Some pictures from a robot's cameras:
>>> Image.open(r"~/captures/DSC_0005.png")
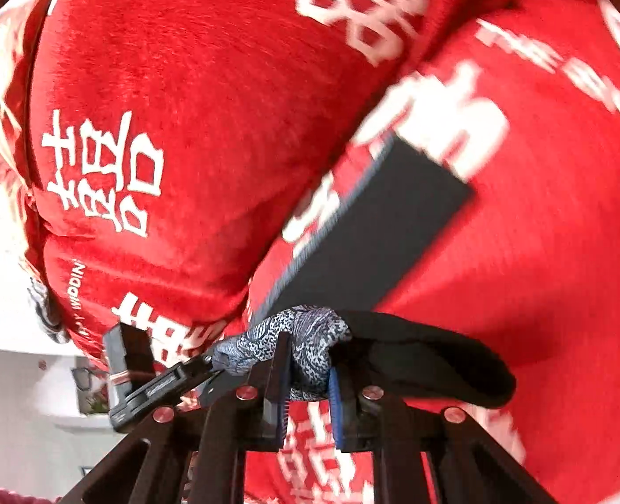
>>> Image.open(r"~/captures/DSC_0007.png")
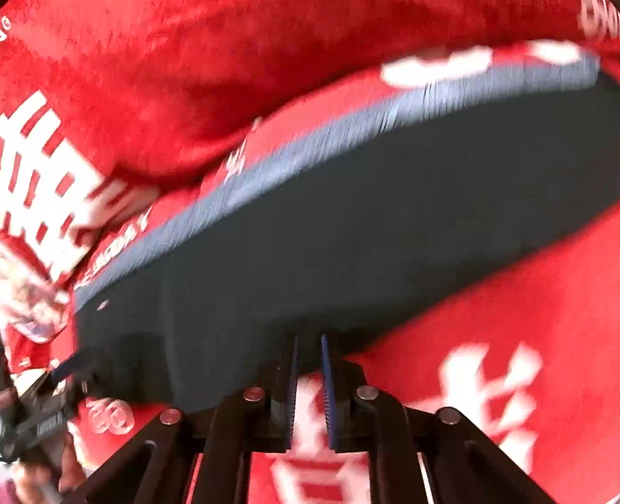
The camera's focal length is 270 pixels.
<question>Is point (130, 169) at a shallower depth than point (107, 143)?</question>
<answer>No</answer>
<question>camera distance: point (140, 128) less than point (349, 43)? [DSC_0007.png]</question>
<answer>No</answer>
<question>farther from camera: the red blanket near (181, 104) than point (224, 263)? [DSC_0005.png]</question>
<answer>No</answer>
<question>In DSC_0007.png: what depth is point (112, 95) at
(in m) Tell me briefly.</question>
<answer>Close to 0.213 metres.</answer>
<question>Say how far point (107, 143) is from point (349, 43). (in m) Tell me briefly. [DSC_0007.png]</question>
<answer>It comes to 0.302 metres.</answer>
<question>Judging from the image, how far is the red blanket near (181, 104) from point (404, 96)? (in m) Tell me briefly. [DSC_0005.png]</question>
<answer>Around 0.272 metres.</answer>
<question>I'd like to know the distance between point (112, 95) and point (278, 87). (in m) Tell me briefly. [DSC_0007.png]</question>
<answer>I get 0.200 metres.</answer>
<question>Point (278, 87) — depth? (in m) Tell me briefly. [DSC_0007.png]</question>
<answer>The camera is 0.264 metres from point (278, 87).</answer>
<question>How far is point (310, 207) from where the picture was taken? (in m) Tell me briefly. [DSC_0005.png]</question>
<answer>That's 0.408 metres.</answer>
